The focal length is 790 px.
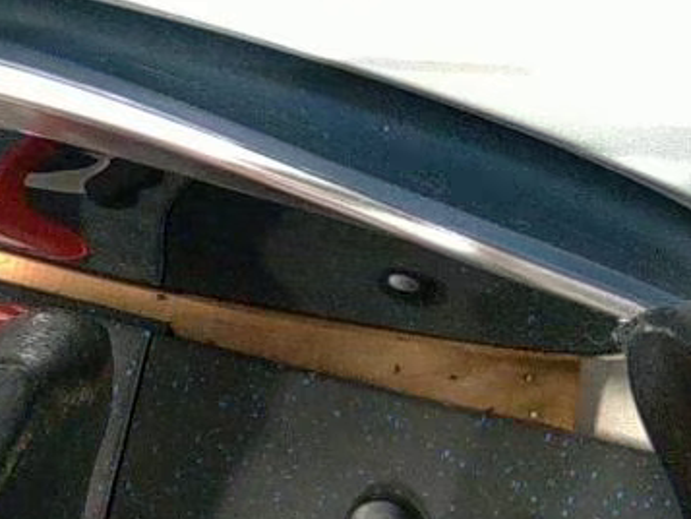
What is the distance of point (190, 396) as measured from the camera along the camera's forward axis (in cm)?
64.1

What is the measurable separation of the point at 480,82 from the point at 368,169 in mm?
26

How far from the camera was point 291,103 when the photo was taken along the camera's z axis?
0.494ft

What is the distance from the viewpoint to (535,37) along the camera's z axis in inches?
4.64

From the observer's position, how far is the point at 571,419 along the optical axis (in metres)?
0.64

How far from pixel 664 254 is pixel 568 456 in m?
0.46

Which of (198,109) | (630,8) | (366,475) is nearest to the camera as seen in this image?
(630,8)

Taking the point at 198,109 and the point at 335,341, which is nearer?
the point at 198,109

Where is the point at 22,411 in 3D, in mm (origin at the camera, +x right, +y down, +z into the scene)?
(-29, 13, 66)

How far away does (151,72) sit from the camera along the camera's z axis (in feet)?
0.49

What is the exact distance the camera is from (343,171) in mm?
145

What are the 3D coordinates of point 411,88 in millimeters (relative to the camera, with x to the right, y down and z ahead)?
(12, -31, 148)

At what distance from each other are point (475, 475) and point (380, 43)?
0.53m

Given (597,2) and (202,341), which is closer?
(597,2)

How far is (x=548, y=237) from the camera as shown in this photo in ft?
0.52

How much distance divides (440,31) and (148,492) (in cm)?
58.5

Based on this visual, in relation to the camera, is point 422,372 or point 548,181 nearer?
point 548,181

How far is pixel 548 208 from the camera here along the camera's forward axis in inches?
6.37

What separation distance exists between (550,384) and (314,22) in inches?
22.48

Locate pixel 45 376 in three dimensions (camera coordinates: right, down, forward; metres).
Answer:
(-0.029, 0.011, 0.073)

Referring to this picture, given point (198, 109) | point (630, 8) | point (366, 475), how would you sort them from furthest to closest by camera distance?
point (366, 475), point (198, 109), point (630, 8)

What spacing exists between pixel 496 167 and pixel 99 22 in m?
0.08

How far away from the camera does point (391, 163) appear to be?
0.499ft
